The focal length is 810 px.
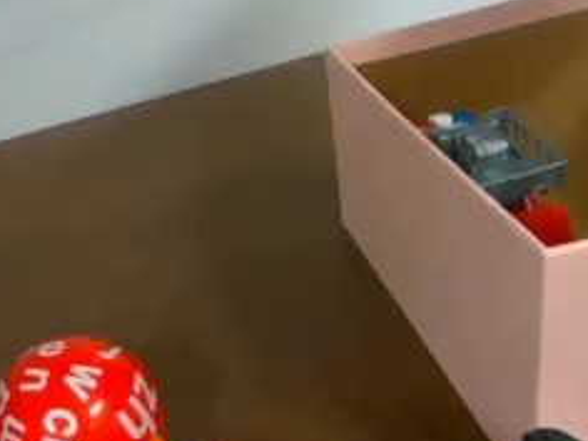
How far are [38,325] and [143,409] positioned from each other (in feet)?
0.439

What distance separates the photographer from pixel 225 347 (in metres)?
0.379

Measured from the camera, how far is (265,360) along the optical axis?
36.8cm

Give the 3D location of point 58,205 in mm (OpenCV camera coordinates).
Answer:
(-153, -9, 508)

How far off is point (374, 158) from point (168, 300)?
0.130 metres

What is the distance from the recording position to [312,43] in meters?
0.664

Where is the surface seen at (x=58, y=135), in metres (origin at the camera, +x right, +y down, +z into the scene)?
(-0.181, -0.065, 0.599)

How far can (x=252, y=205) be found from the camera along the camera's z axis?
18.91 inches

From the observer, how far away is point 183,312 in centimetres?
40.3

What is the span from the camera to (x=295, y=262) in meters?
0.428

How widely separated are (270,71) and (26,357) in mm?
396

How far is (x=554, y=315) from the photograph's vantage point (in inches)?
9.79

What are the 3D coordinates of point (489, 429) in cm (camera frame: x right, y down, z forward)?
(6.8, 7.6, 31.5)

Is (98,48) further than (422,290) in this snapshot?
Yes

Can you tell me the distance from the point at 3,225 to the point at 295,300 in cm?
20.9

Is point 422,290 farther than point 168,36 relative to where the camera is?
No

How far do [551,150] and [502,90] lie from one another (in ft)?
0.308

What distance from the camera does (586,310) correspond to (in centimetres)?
24.9

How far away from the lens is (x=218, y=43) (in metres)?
0.635

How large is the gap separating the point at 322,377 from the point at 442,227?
0.299 feet
